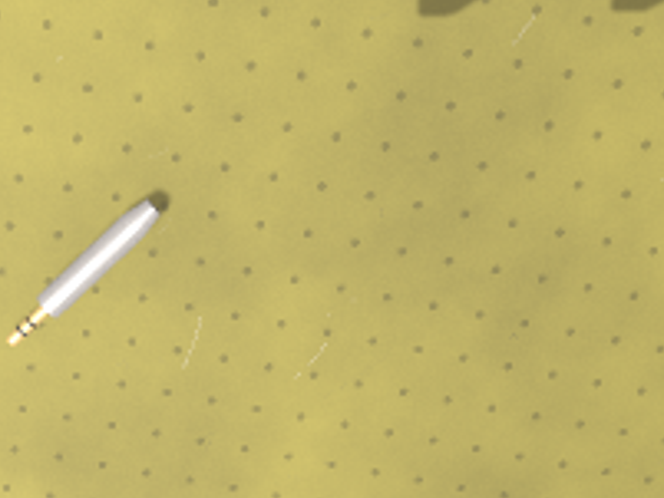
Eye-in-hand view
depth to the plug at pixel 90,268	248 millimetres
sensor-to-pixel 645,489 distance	314 millimetres
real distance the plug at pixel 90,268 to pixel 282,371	61 millimetres
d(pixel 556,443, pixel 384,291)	68 millimetres
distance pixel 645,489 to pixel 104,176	178 millimetres
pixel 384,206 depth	272 millimetres
